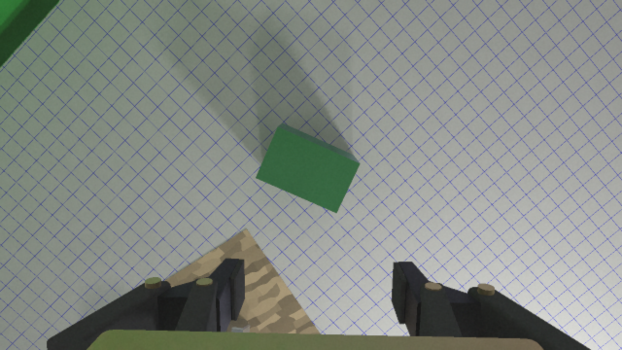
Question: Looking at this photo, what's the depth of the block seen at (308,167)?
Answer: 43.7cm

Question: distance camera the bolt seen at (238,326)
Answer: 52.6cm

Question: Check whether the distance from the camera to pixel (319,171) is below 30cm. Return a boolean.
Answer: False

Question: Give me the depth of pixel (621,9).
Answer: 47.8cm

Question: At what distance from the camera does pixel (546,142) appear?
Answer: 50.5cm

Question: quick q: pixel (31,265) under 30cm from the cam? Return a boolean.
Answer: False

Question: How far into the scene is pixel (564,45), counting from the camera?
Answer: 48.5cm

Question: What's the camera's distance to pixel (394,89)?
Answer: 49.4cm

